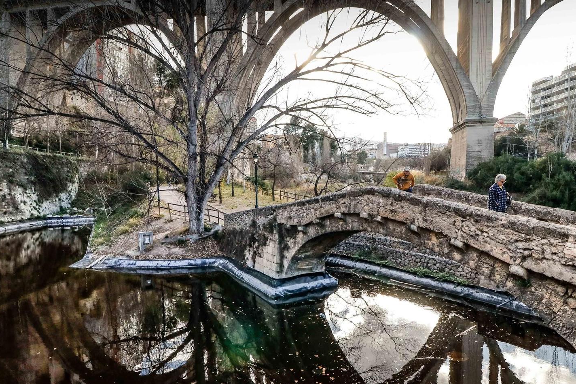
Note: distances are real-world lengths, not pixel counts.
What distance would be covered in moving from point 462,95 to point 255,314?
16.9m

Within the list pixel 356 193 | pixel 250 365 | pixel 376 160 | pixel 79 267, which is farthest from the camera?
pixel 376 160

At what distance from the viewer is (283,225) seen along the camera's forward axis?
976 cm

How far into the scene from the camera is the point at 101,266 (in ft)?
44.4

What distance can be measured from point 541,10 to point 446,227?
19.9 m

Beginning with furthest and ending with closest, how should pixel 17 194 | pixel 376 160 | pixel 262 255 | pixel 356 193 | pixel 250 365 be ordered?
pixel 376 160
pixel 17 194
pixel 262 255
pixel 356 193
pixel 250 365

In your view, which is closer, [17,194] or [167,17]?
[167,17]

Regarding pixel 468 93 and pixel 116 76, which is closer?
pixel 116 76

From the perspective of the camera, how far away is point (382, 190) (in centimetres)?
691

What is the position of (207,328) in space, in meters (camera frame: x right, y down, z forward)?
(-1.89, 3.30, 8.03)

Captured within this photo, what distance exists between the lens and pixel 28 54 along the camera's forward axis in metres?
23.7

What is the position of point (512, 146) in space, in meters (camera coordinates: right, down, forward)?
(15.16, -3.00, 21.64)

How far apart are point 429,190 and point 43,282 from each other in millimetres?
12886

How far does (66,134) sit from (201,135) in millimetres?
13676

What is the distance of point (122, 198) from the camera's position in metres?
22.9

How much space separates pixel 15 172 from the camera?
942 inches

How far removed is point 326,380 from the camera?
560 cm

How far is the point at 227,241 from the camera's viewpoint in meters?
13.3

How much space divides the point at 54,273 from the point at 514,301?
48.8 feet

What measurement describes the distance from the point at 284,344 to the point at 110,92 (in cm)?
1453

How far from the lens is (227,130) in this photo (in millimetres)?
17331

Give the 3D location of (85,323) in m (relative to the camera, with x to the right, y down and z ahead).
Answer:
(-4.86, 3.23, 8.44)

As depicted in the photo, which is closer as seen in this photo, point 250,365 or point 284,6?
point 250,365
